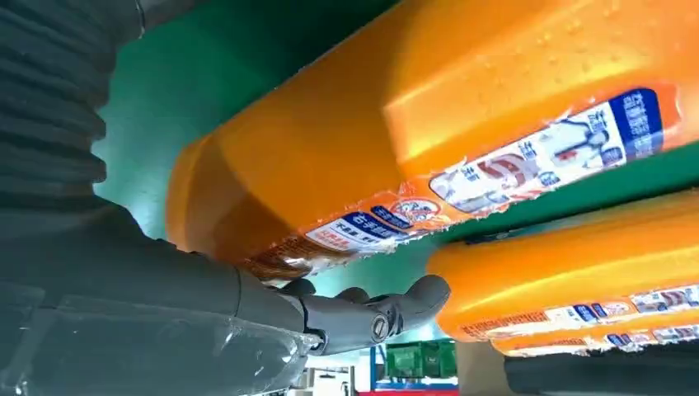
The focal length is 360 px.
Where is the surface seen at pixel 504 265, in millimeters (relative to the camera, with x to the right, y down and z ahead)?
(105, 44, 242)

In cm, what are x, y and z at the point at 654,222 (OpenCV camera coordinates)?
(17.4, 1.2, 20.2)

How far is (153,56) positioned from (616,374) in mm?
567

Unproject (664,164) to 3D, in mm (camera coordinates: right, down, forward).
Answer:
(170, -19, 191)

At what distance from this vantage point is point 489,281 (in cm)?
24.5

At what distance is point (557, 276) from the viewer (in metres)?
0.223

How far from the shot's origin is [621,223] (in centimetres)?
21.2

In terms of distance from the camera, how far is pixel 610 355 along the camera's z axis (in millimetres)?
429

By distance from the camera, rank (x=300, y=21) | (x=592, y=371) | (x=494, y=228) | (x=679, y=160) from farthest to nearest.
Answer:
1. (x=592, y=371)
2. (x=494, y=228)
3. (x=679, y=160)
4. (x=300, y=21)

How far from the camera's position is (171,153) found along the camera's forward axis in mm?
196

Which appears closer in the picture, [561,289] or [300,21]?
[300,21]

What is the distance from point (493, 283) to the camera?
244 millimetres

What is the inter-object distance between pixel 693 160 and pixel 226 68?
0.236 m

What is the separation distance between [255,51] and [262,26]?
1.2 centimetres

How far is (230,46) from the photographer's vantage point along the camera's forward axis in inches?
5.33

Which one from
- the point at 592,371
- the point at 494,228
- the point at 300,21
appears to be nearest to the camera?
the point at 300,21

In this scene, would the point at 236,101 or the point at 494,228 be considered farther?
the point at 494,228

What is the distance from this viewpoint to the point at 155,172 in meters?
0.212

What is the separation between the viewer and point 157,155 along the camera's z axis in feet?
0.647

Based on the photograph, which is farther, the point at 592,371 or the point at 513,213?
the point at 592,371

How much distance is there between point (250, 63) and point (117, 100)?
0.230 ft

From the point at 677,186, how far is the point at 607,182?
0.041 metres

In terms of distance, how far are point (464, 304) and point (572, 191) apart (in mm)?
104
